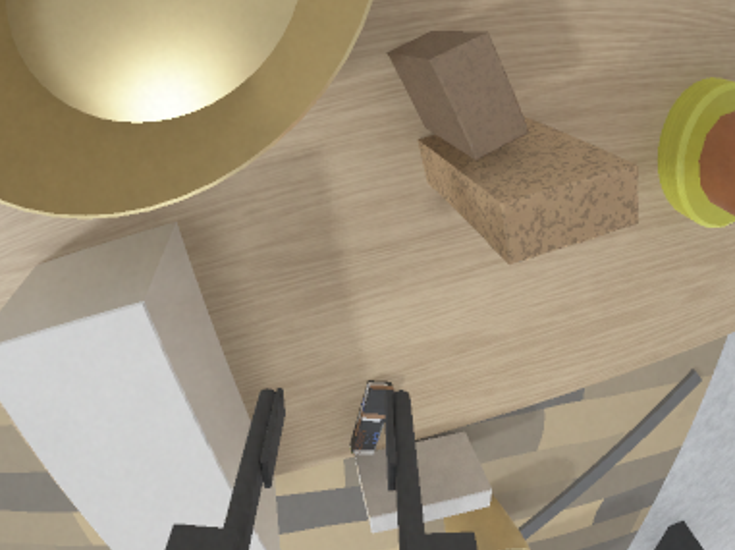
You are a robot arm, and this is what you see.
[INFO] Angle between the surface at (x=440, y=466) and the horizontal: 90°
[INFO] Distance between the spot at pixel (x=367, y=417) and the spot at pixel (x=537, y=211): 178 mm
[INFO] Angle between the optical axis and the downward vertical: 28°
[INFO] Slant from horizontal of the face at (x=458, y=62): 1°
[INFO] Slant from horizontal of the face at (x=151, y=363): 0°
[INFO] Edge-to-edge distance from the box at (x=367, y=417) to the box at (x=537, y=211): 116 mm
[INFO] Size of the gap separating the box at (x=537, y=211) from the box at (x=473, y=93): 4 mm
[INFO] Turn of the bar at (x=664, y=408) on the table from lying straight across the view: 50°
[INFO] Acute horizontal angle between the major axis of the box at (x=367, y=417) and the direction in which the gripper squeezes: 77°
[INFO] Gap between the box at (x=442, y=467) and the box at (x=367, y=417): 5 mm
